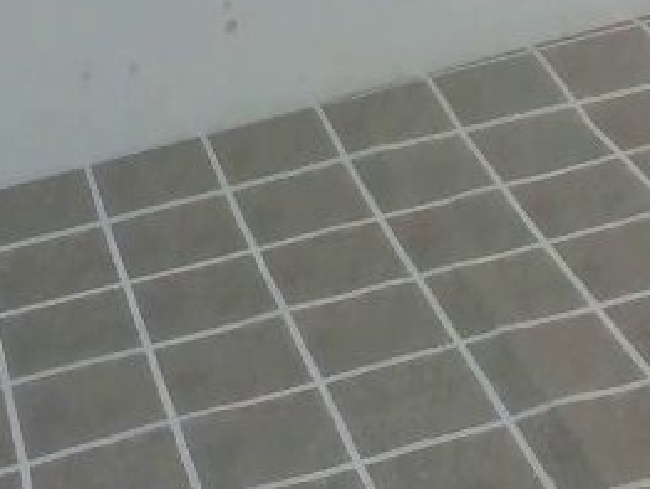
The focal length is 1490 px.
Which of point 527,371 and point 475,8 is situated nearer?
point 527,371

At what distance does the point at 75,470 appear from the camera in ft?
1.593

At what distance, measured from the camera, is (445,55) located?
0.673 meters

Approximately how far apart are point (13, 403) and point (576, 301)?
200mm

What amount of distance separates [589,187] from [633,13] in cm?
14.1

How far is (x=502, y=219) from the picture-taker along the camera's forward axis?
578mm

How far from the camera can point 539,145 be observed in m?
0.618

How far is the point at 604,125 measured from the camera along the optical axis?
2.053 ft

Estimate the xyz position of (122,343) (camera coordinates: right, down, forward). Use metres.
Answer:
(-0.073, 0.036, 0.537)

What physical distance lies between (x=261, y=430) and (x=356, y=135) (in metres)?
0.185

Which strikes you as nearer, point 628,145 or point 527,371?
point 527,371

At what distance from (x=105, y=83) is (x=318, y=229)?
115 mm

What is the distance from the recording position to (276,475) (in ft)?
1.560

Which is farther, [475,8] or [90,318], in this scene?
[475,8]

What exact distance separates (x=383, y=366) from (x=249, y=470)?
6.4 cm

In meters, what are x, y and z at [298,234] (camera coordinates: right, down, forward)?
(-0.010, -0.004, 0.583)

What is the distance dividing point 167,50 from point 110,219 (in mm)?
76

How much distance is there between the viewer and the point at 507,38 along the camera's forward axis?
680mm

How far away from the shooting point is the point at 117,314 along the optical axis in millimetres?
552

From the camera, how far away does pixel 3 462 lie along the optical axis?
0.491 m

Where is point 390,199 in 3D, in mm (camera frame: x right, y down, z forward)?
(26, -18, 596)
